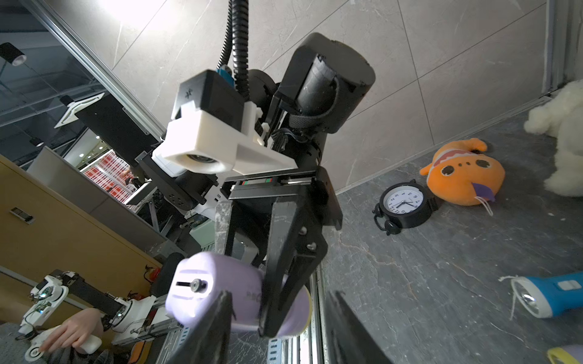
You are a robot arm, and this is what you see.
- Pixel (366, 341) or pixel (427, 61): which one is farther away from the camera?
- pixel (427, 61)
- Guess how far pixel (161, 332) is from the lens. Answer in mm.
- 739mm
- Of the two, pixel (507, 343) and pixel (55, 288), which is closest to the camera?
- pixel (507, 343)
- depth of pixel (223, 335)
Answer in mm.
- 81mm
- Now find how far pixel (55, 288) is from pixel (223, 335). Answer in mm.
- 912mm
- Find the depth of pixel (266, 195). Answer in mm.
- 153mm
